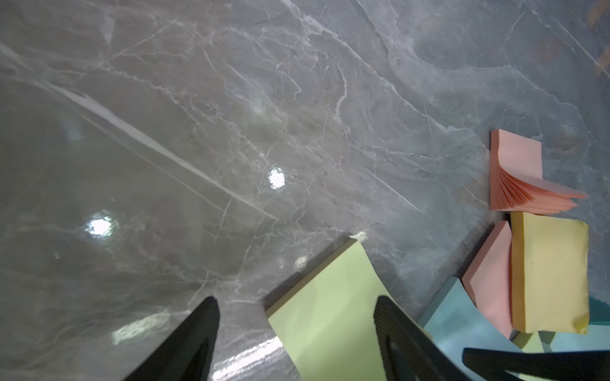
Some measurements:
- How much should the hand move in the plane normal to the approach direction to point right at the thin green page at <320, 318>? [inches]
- 0.6 in right / 1.8 in down
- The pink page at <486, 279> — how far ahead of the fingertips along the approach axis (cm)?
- 7.4 cm
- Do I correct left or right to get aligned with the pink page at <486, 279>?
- right
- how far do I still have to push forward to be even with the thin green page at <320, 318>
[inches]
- 1.0 in
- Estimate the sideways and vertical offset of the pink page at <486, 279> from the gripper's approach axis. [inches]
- 6.7 in right / 2.7 in down
